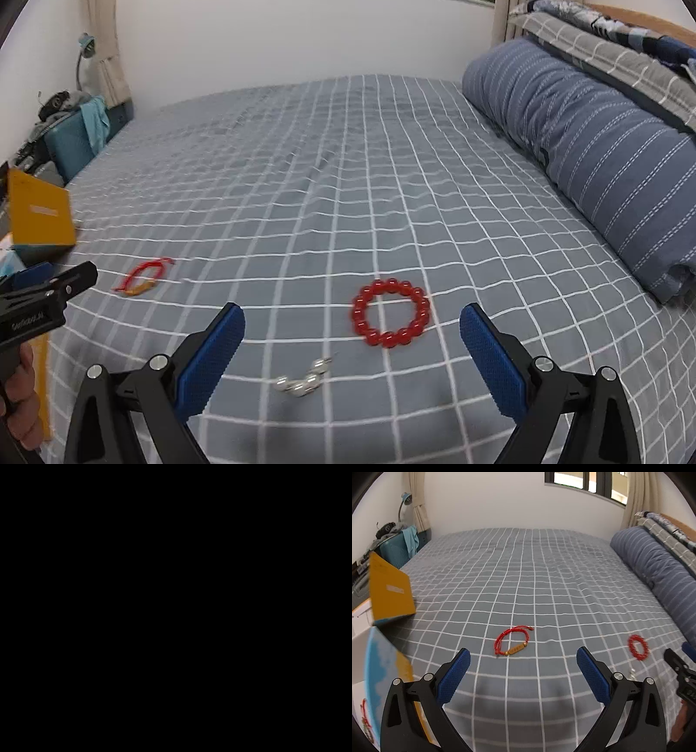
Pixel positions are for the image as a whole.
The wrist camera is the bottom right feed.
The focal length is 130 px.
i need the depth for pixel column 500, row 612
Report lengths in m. The depth is 0.303 m.
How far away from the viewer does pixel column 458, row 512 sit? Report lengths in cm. Depth: 72.1 cm.
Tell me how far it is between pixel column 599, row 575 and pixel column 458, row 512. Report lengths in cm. Straight line: 107.3 cm.
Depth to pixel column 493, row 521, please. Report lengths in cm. Roughly 80.3 cm from the viewpoint.
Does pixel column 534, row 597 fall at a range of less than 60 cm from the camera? yep
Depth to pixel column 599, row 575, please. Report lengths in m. About 0.485 m from the camera.
